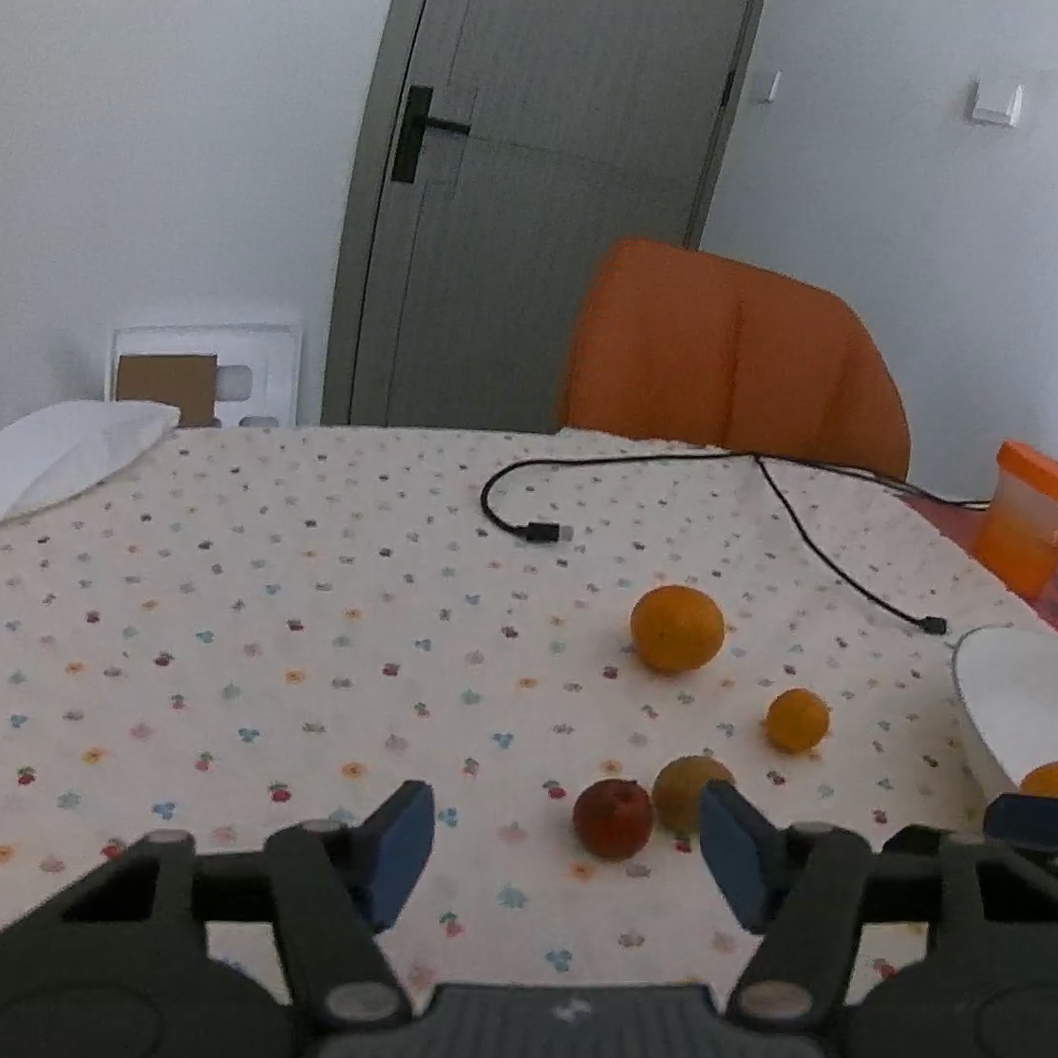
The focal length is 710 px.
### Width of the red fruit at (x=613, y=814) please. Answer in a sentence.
The true width of the red fruit at (x=613, y=814) is 2.4cm.

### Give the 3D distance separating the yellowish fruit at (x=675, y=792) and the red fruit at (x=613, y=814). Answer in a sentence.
From the yellowish fruit at (x=675, y=792) to the red fruit at (x=613, y=814) it is 2.5cm.

